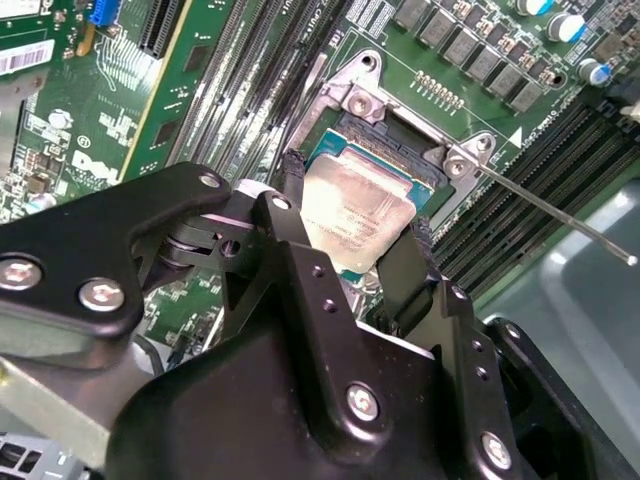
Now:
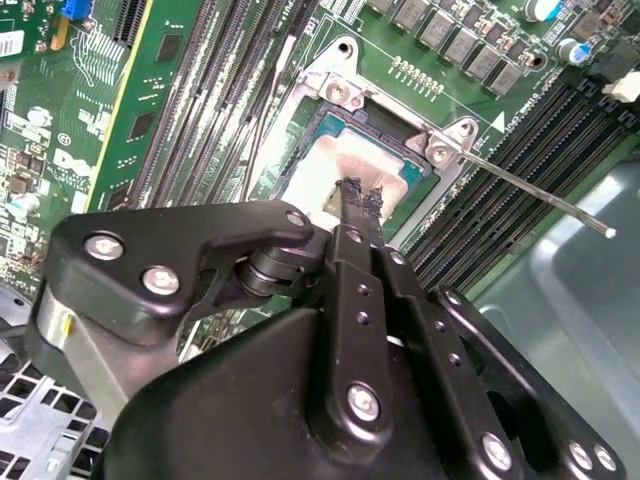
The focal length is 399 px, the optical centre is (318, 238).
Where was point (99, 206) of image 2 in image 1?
hidden
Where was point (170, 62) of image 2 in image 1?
[196, 71]
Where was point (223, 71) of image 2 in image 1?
[246, 80]
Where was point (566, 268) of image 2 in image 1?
[575, 281]
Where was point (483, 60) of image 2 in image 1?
[505, 78]
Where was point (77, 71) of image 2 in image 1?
[100, 75]
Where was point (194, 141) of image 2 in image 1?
[213, 147]
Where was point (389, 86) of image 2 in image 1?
[410, 99]
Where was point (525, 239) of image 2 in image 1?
[535, 251]
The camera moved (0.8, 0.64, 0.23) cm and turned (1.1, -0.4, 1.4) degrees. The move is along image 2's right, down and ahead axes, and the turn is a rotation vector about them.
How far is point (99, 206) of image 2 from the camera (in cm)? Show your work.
In image 1: hidden, so can't triangulate
Depth: about 14.9 cm
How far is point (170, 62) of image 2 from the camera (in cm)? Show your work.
In image 1: (196, 71)
Lens distortion: small
Without the rotation = (196, 71) rotated by (-1.1, 0.4, -1.4) degrees = (196, 83)
Parallax in x = 196 - 170 = 26 px
Pixels from centre = 196 - 318 = -122 px
Depth = (focal length * move right - pixels from centre * move ahead) / parallax = (399 * 0.8 - (-122) * 0.23) / 26 = (319.2 - (-28.06)) / 26 = 347.26 / 26 = 13.4 cm
